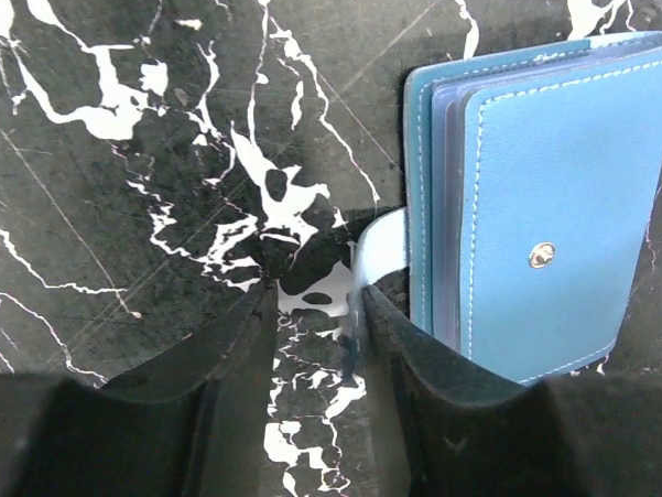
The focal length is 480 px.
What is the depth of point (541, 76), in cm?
11.1
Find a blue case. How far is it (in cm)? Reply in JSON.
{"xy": [536, 122], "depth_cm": 11.3}
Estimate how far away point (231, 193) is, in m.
0.133
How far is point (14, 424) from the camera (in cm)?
3.2
